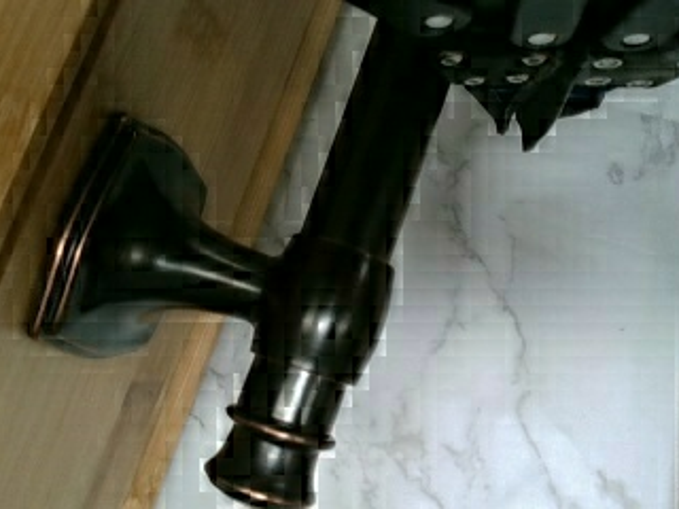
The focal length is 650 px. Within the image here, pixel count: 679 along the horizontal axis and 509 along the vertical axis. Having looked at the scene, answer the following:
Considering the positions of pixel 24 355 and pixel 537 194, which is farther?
pixel 537 194

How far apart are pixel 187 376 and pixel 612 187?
0.156 meters

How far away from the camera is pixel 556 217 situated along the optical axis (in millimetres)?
223

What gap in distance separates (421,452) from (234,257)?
0.118 m

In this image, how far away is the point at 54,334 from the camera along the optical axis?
0.125 meters

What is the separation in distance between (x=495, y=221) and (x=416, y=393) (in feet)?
0.214

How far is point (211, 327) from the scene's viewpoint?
0.221 meters

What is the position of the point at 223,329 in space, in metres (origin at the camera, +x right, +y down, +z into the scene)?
(-0.040, 0.026, 0.231)

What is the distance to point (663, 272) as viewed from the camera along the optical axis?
0.703ft

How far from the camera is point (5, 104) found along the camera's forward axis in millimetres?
109

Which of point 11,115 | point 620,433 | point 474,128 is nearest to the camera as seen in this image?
point 11,115

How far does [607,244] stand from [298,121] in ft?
0.375

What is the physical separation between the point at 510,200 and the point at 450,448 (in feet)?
0.285

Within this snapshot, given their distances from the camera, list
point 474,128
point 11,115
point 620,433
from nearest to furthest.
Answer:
1. point 11,115
2. point 620,433
3. point 474,128

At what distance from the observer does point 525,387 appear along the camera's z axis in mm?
214

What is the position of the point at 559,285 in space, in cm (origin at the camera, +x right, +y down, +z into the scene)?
(7.5, 1.1, 21.9)

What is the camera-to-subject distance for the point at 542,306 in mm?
218

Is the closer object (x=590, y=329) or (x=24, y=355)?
(x=24, y=355)

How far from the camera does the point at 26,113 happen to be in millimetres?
109

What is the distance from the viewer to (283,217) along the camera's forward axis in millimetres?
236

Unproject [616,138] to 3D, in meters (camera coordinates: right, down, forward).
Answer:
(0.097, -0.041, 0.224)

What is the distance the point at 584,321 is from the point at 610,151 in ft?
0.199

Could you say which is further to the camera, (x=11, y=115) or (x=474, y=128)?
(x=474, y=128)
